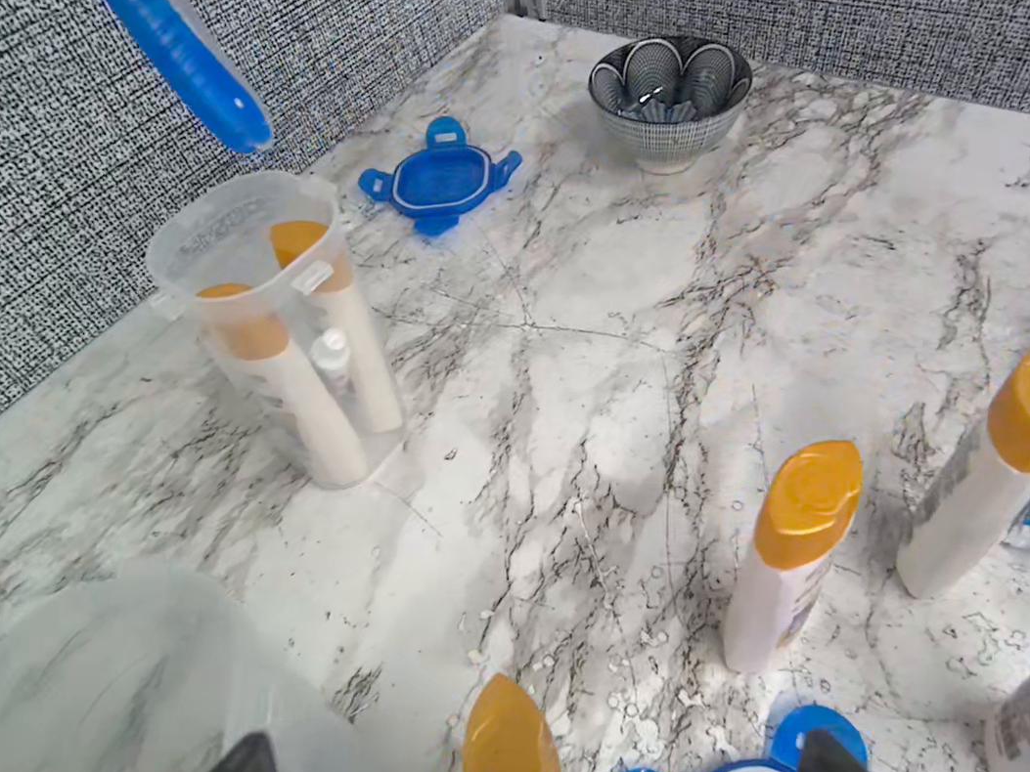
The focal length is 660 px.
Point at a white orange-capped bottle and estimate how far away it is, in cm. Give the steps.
Location: (815, 491)
Edge pixels: (752, 539), (826, 570)
Span in the image = sqrt((826 - 752)**2 + (570 - 539)**2) = 80 px
Actual span ~ 2.4 cm
Depth = focal length * actual span / span in the image = 660 * 2.4 / 80 = 19.8 cm
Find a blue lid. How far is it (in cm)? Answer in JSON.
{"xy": [443, 181], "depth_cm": 49.5}
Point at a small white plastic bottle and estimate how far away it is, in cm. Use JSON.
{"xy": [1010, 450], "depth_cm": 21.3}
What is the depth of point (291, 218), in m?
0.294
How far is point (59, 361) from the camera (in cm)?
42.3
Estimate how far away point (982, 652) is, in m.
0.272
